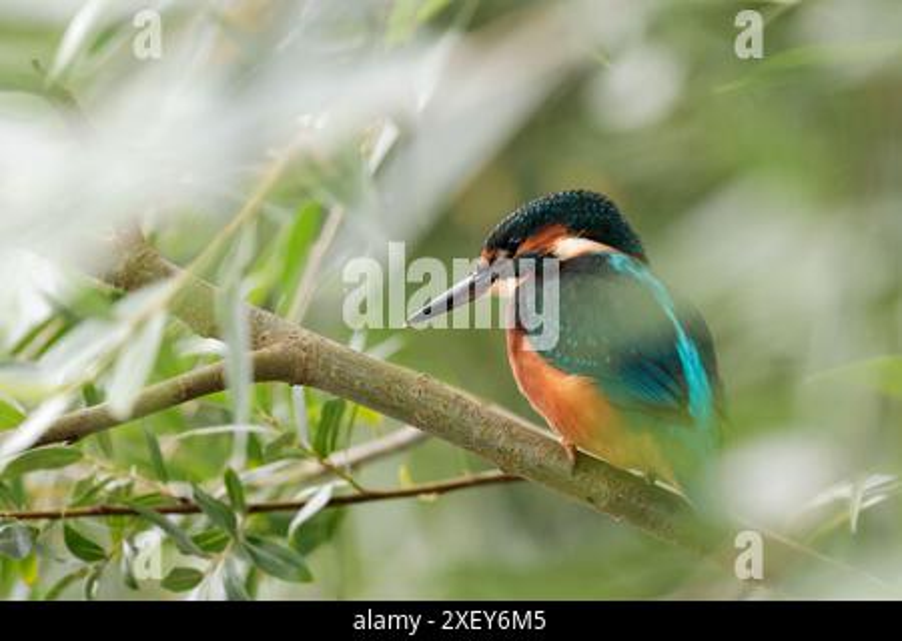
In the real scene, the kingfisher at [602, 339] and point [680, 165] are separated by 11.6 cm, point to point.
In the real scene, the tree branch at [421, 405] and the thin twig at [315, 265] are separated by 9.1 cm, point to point.
In the real scene, point [47, 175] and point [508, 517] are separated by 32.9 cm, point to point.
Of point [508, 517] and the tree branch at [421, 405], the one nearer the lens is the tree branch at [421, 405].
Between point [47, 175] and the kingfisher at [602, 339], the nearer to the camera turns out to be point [47, 175].
The thin twig at [315, 265] is at a depth of 72.4 cm.
